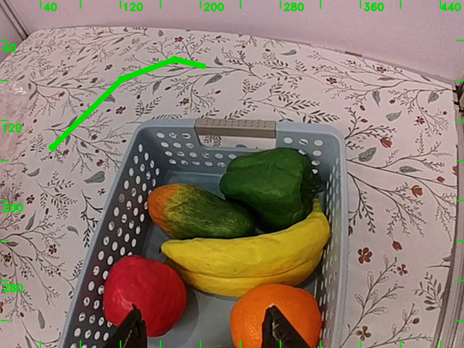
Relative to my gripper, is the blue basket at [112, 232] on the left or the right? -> Left
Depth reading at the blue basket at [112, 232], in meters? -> Roughly 0.266 m
